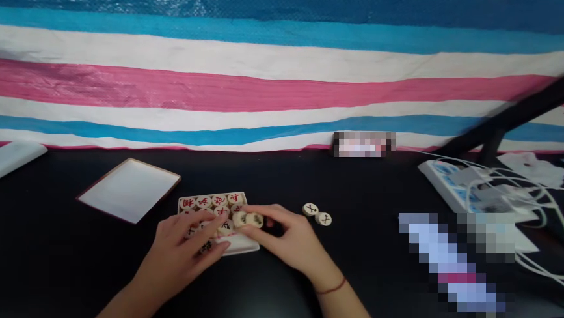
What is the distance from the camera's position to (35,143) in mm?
313

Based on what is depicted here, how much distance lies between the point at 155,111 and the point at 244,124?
0.147 meters

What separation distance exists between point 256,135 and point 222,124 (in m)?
0.098

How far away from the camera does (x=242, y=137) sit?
39.0cm

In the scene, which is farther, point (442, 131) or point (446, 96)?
point (442, 131)

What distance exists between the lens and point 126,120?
26.6 cm

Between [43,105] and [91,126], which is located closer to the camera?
[43,105]

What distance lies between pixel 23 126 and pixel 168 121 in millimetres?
271

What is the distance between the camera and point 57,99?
0.207m

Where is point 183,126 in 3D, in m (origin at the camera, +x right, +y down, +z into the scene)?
(-0.159, -0.068, 0.303)

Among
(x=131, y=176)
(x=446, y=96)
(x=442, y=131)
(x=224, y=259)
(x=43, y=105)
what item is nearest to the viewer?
(x=43, y=105)

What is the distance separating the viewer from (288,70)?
25.4 cm

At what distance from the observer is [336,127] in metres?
0.497

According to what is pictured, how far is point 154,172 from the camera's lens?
0.361 metres

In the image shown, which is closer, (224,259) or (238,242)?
(238,242)

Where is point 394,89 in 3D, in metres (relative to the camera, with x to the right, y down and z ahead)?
(0.182, -0.154, 0.370)

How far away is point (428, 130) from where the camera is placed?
58.6 cm

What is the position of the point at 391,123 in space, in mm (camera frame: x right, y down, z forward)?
(244, -113, 527)

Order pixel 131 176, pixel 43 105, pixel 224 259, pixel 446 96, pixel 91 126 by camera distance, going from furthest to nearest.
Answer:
pixel 446 96 → pixel 224 259 → pixel 131 176 → pixel 91 126 → pixel 43 105

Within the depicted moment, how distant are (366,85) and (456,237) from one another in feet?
1.244

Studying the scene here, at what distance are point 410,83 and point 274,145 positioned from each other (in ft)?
0.941

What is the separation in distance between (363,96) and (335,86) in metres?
0.077

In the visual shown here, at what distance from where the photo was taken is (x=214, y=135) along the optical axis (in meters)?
0.350
